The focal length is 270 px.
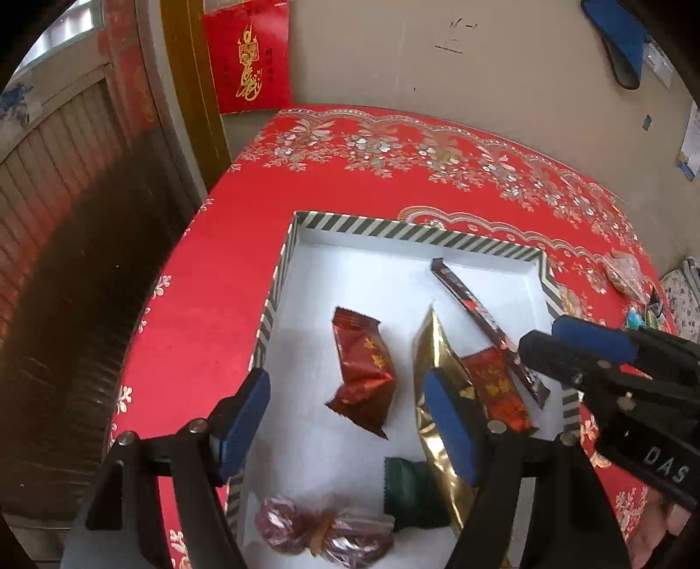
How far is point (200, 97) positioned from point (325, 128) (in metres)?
0.295

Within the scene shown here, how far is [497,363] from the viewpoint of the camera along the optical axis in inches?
6.50

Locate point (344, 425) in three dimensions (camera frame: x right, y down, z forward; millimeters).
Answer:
(-1, 79, 157)

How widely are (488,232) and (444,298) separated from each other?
116 mm

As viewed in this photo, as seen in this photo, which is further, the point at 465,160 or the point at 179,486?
the point at 465,160

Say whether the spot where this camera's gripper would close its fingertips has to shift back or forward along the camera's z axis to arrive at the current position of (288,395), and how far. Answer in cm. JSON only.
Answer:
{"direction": "forward", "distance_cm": 3.4}

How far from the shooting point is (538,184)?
33.3cm

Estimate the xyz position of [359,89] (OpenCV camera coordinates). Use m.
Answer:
(0.027, -0.405, 0.397)

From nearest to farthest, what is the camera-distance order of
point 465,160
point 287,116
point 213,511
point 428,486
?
point 213,511 < point 428,486 < point 465,160 < point 287,116

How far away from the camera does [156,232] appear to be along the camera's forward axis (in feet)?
1.383

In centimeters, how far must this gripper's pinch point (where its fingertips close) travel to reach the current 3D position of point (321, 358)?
5.1

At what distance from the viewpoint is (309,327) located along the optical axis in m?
0.190

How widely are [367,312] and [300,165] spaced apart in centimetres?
21.5

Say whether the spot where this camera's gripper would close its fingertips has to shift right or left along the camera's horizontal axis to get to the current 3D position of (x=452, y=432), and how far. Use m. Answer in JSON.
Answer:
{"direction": "right", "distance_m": 0.038}

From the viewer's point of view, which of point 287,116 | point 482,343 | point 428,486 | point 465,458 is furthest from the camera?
point 287,116

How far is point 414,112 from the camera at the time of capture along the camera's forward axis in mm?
424

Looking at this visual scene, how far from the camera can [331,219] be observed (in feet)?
0.659

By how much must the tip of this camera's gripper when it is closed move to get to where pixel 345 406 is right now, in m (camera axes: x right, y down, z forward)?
(0.000, 0.020, 0.001)

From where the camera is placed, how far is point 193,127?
1.303 ft

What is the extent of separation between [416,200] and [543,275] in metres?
0.154

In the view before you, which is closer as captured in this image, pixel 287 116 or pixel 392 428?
pixel 392 428

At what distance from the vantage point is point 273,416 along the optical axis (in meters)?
0.157

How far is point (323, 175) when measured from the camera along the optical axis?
287 millimetres

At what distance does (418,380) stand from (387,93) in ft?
1.672

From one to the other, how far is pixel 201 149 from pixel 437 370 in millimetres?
609

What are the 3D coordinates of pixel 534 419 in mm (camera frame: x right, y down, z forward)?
(146, 91, 154)

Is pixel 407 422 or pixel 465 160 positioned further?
pixel 465 160
